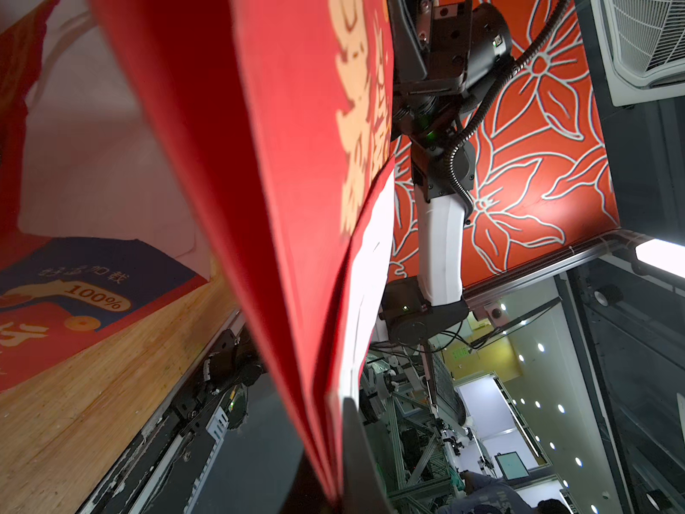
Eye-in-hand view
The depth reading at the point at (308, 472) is 7 cm.
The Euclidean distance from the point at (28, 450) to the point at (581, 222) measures 104 cm.
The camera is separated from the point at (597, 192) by 70 cm.
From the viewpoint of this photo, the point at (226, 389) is 52 cm away.
